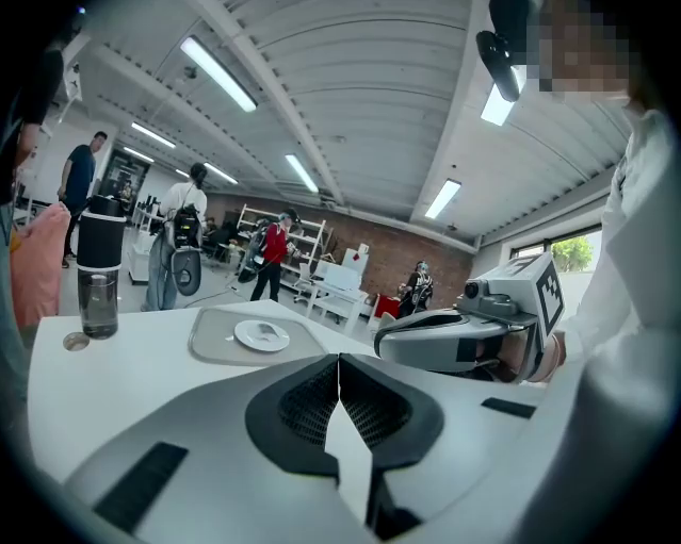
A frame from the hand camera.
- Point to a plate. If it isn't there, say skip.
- 260,336
